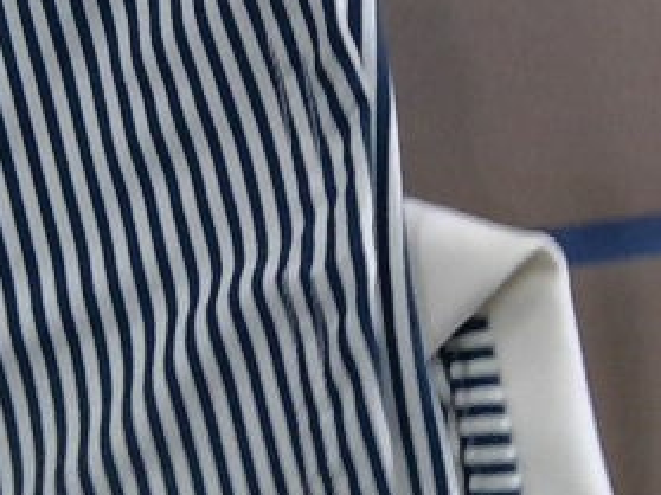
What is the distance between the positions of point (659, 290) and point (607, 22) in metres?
0.062

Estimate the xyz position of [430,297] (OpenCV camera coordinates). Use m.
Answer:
(0.022, 0.011, 0.239)

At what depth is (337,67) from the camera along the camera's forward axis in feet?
0.797

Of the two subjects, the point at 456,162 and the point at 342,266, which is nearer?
the point at 342,266

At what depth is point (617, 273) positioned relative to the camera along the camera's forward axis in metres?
0.252

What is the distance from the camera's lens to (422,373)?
0.237m

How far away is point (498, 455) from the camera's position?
0.789 ft

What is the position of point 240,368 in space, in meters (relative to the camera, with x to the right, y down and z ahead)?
(-0.020, 0.027, 0.240)

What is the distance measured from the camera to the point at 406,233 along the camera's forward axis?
0.791 feet

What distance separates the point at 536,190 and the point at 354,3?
0.059 m

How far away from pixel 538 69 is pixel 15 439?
0.484 ft

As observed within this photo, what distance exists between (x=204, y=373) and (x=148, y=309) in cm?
2.1

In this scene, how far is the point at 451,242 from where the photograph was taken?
241 mm

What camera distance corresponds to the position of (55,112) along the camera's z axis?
25.6 centimetres

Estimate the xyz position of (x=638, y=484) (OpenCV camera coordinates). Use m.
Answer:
(0.070, 0.054, 0.247)

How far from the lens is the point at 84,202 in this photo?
253 millimetres

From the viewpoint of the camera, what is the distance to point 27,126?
0.839 feet

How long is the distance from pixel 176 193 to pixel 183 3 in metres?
0.042

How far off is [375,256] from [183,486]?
0.067 m
